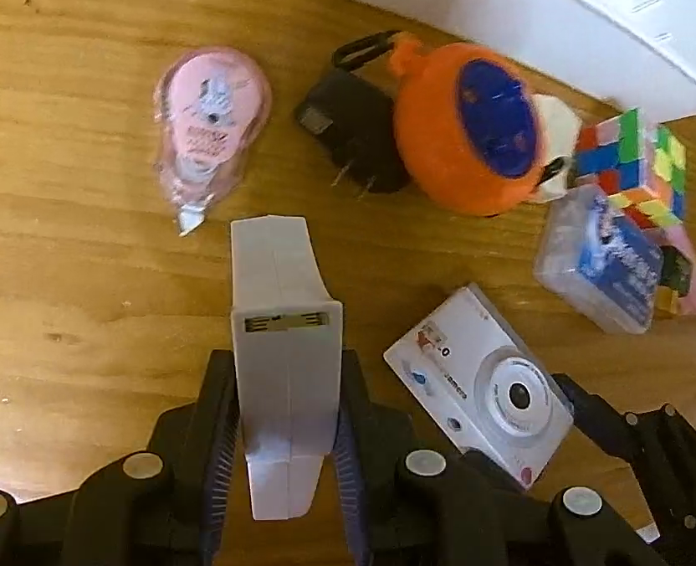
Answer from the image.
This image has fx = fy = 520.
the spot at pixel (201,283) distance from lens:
8.2 in.
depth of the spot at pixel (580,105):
12.2 in.
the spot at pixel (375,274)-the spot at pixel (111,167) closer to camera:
The spot at pixel (111,167).
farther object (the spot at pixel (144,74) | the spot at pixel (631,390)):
The spot at pixel (631,390).
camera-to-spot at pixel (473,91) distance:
7.8 in.
